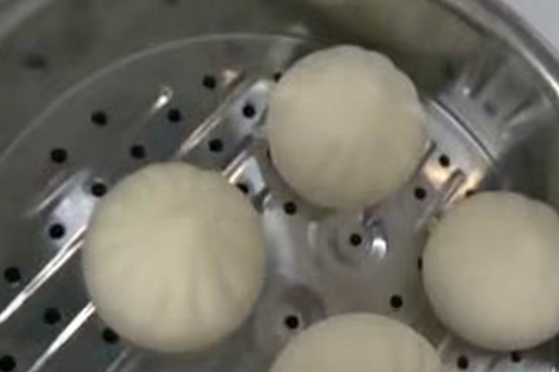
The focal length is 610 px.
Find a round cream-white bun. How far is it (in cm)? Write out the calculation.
Pixel: (503, 257)
Edge pixels: (503, 193), (503, 350)
Apparent span = 350 − 193 = 157 px
Physical span ≈ 7.4 cm
Distance from the camera = focal length × physical span / apparent span = 610 × 7.4 / 157 = 28.8 cm
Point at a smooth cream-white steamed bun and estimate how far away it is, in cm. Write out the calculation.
Pixel: (173, 250)
Edge pixels: (174, 164), (174, 350)
Apparent span = 350 − 164 = 186 px
Physical span ≈ 7.0 cm
Distance from the camera = focal length × physical span / apparent span = 610 × 7.0 / 186 = 23.0 cm
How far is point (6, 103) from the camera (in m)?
0.229
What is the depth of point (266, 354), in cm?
26.8
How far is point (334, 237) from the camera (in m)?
0.290
